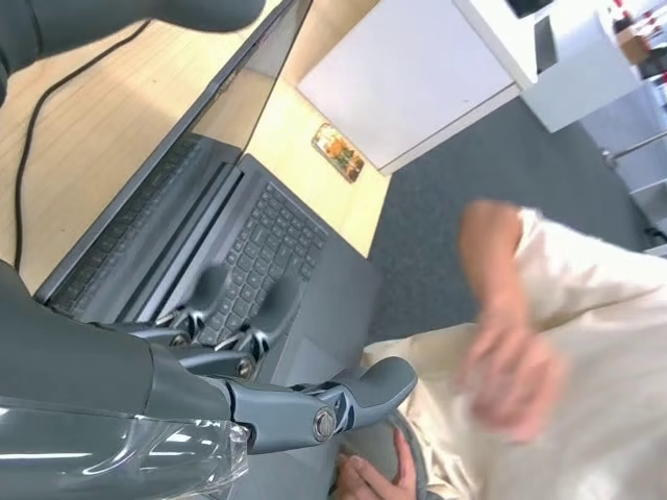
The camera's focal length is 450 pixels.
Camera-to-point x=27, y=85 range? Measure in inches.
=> 15.8in
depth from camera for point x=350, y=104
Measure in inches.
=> 26.8in
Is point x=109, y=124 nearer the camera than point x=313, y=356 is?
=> yes
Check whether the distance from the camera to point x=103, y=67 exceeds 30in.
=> no
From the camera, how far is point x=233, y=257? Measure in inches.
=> 19.0in
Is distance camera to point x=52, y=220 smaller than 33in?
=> yes
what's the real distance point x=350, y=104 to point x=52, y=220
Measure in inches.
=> 17.7in
